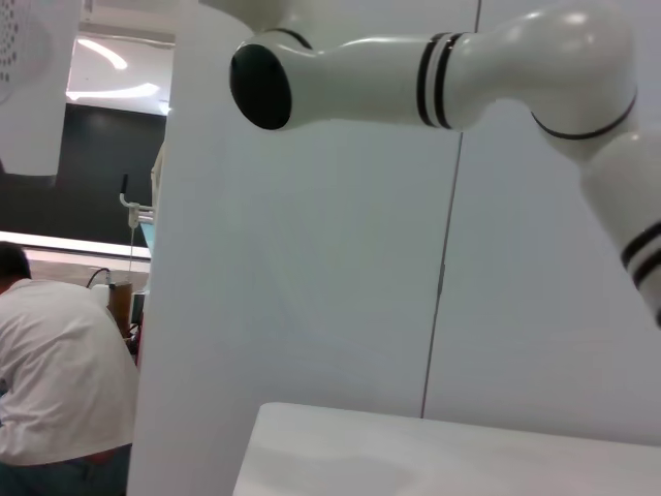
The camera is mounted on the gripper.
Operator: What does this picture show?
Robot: A white robot arm with black rings reaches across in front of pale panels above a white surface, while a person in a light shirt bends over in the background at the left.
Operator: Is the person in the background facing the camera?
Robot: No, the person is turned away from the camera.
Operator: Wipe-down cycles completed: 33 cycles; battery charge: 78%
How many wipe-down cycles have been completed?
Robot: 33 cycles
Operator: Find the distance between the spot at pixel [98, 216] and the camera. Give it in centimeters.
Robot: Approximately 431.4cm
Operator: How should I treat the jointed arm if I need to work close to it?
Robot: Make sure it is stopped and powered down first, and keep your hands clear of its joints.
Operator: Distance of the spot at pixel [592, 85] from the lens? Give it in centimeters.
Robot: Approximately 39.3cm
